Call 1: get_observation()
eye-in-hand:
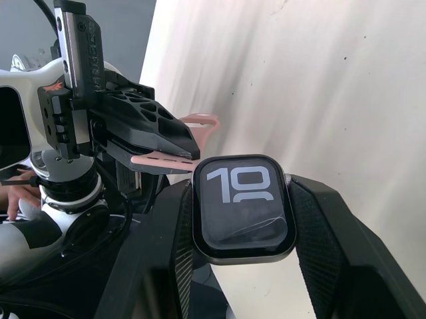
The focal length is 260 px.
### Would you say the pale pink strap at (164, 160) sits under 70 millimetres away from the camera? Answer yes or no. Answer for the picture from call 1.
no

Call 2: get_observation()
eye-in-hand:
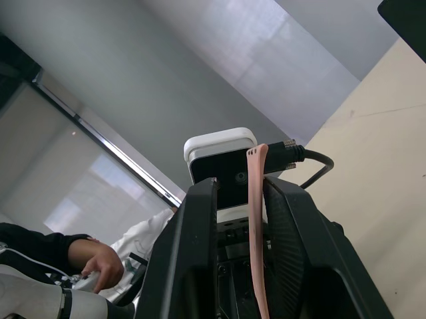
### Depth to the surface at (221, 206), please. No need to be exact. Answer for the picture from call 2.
170 millimetres

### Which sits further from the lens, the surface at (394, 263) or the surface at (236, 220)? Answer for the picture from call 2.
the surface at (394, 263)

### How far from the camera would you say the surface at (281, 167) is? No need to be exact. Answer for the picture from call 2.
167 millimetres

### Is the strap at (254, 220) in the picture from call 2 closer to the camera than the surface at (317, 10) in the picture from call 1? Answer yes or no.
yes

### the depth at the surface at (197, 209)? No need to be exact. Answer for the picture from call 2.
71 millimetres

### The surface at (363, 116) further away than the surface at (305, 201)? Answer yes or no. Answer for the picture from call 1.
yes

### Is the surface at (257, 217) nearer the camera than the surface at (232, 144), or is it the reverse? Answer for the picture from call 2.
the surface at (257, 217)

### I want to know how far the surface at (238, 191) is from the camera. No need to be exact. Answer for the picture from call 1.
94 millimetres

